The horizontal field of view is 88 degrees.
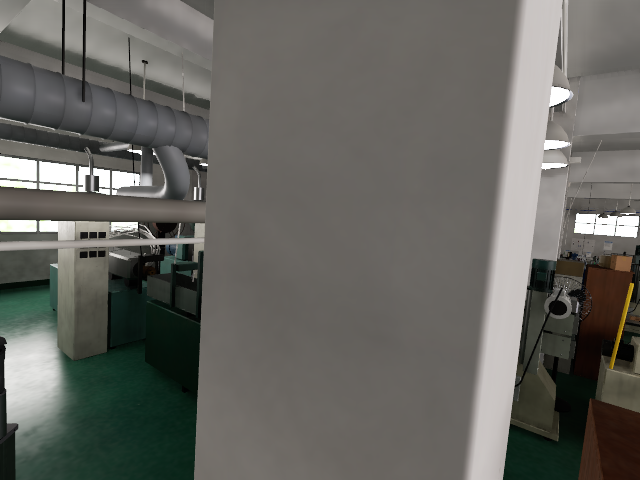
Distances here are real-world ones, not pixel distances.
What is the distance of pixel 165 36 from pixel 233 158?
3512 millimetres

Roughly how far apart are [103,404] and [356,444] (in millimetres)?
3962

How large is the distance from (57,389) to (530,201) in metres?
4.646

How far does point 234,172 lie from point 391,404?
0.361m

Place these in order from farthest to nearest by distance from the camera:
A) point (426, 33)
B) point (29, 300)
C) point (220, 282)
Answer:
point (29, 300)
point (220, 282)
point (426, 33)

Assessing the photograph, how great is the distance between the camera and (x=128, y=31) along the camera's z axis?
3.080m

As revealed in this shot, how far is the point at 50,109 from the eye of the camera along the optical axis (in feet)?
6.426

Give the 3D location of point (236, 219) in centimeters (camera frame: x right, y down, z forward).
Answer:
(-12.1, -3.0, 48.3)

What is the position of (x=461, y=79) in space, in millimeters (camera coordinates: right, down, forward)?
(127, -144, 298)

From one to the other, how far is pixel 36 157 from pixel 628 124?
10.265m

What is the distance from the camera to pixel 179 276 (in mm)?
4320

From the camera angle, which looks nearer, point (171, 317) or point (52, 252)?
point (171, 317)

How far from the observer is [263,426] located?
46.1cm

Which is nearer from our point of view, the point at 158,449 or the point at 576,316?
the point at 158,449

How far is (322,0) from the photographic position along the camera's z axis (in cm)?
38.5

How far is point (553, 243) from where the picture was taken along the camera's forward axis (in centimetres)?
444.4

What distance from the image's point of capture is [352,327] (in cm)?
37.2

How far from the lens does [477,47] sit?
0.952ft

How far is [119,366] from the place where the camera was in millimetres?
4116

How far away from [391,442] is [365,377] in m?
0.068

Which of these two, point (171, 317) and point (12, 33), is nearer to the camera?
point (171, 317)

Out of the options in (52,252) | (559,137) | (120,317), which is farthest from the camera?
(52,252)

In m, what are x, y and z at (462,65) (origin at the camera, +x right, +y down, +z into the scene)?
(0.127, -0.156, 0.298)
